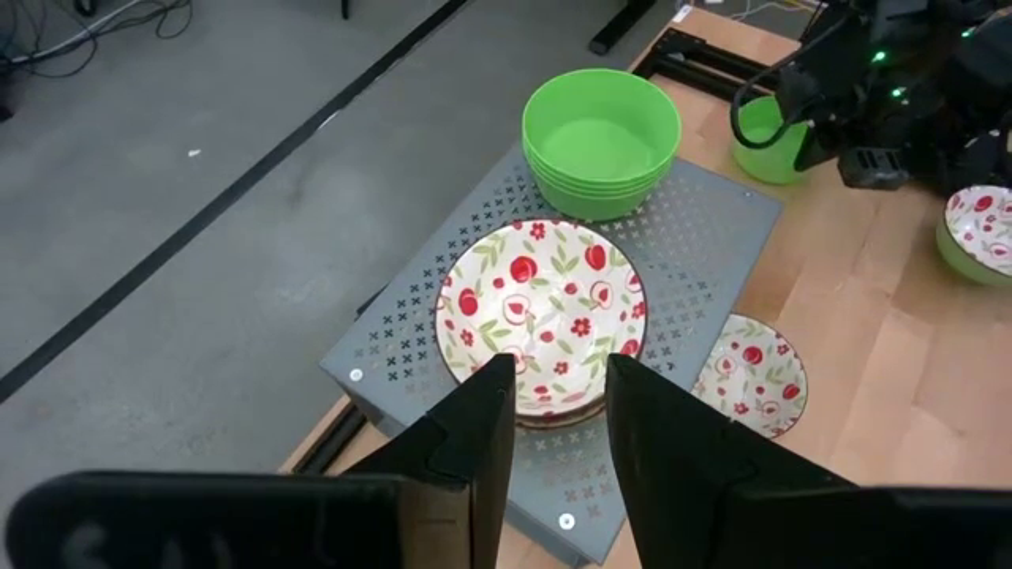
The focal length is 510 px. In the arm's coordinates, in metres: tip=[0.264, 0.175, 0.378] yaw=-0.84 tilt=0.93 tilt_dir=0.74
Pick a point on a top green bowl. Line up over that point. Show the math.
Top green bowl: at (603, 120)
Going straight down, the gripper lands at: (531, 562)
Error right in the picture ≈ 0.066 m
Error up in the picture ≈ 0.325 m
Picture right, in the arm's axes = (cos(yaw), sin(yaw)) = (cos(-0.84), sin(-0.84)) = (0.667, -0.745)
Picture up, in the arm's axes = (-sin(yaw), cos(yaw)) = (0.745, 0.667)
Move = error right × picture right + error up × picture up = 0.066 × (0.667, -0.745) + 0.325 × (0.745, 0.667) = (0.286, 0.168) m
Goal = tip + move = (0.264, 0.175) + (0.286, 0.168) = (0.550, 0.343) m
Distance to move = √(0.286² + 0.168²) = 0.332 m
Already lined up (within 0.02 m)? 0.332 ≥ 0.02, so no
